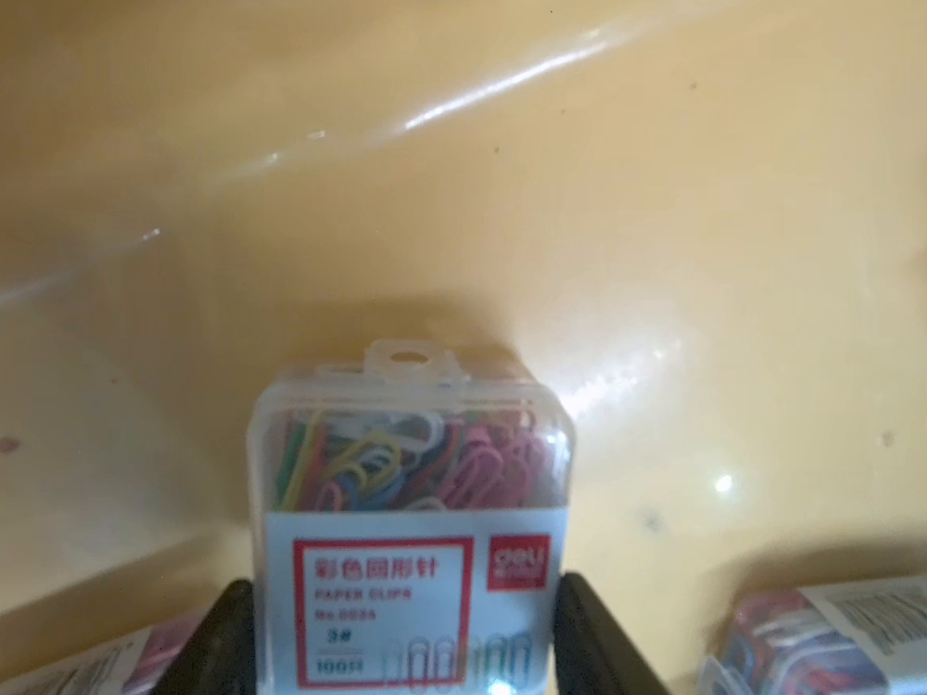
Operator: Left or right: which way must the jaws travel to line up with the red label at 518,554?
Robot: right
